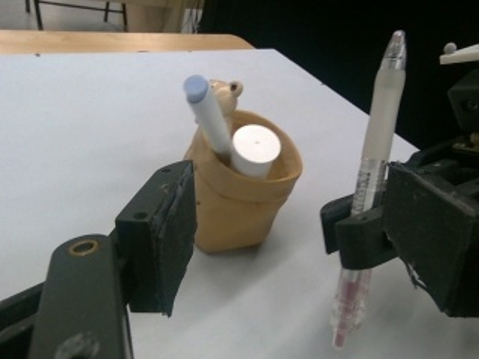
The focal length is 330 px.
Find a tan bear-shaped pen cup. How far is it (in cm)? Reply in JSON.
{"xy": [240, 214], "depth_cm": 20.3}
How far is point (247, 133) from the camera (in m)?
0.182
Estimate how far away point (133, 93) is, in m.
0.350
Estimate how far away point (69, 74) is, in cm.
33.7
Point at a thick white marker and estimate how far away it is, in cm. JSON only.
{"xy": [255, 150], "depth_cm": 17.6}
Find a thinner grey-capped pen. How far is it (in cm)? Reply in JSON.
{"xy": [207, 112], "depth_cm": 15.2}
